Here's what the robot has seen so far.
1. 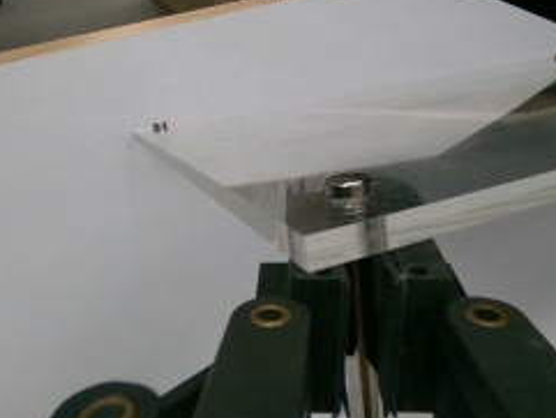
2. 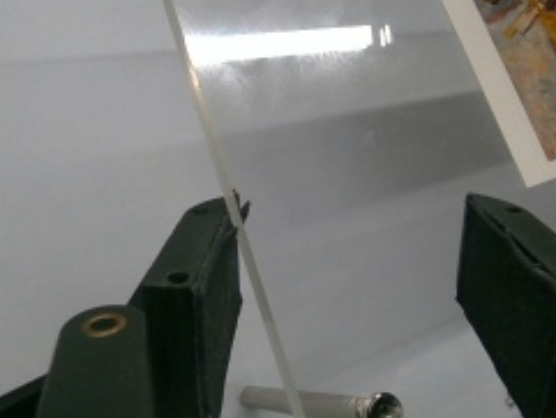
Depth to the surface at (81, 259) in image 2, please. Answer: Estimated at 0.168 metres.
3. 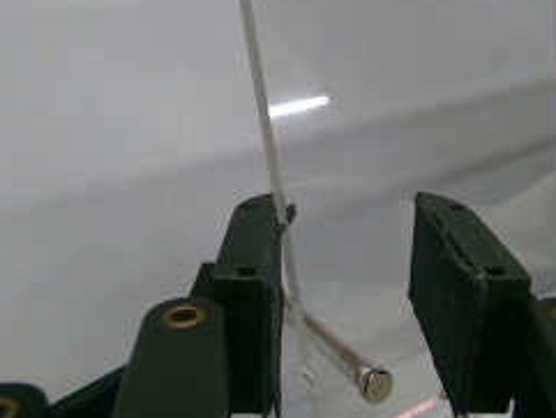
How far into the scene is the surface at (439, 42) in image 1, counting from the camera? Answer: 0.402 metres, roughly.
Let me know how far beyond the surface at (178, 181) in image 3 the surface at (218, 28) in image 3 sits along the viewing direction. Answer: Looks like 0.068 metres.
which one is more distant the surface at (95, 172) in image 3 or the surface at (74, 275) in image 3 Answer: It's the surface at (95, 172) in image 3.
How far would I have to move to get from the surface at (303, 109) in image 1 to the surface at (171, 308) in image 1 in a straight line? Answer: Just about 0.165 metres.
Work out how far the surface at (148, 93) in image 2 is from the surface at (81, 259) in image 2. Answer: About 0.091 metres, straight-line.
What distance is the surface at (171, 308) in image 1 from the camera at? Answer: The surface at (171, 308) in image 1 sits about 0.205 metres away.
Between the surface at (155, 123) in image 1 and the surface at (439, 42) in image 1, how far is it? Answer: I'd say 0.243 metres.
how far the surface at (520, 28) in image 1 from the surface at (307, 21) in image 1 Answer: That's roughly 0.189 metres.
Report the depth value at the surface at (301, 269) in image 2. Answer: I'd estimate 0.185 metres.
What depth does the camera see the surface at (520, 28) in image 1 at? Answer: Depth: 0.432 metres.
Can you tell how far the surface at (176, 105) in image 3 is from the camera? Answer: Close to 0.223 metres.
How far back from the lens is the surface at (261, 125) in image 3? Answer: The camera is 0.221 metres from the surface at (261, 125) in image 3.
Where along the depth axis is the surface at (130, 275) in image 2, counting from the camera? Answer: Maybe 0.168 metres.
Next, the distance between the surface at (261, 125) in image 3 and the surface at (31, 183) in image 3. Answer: The distance is about 0.094 metres.
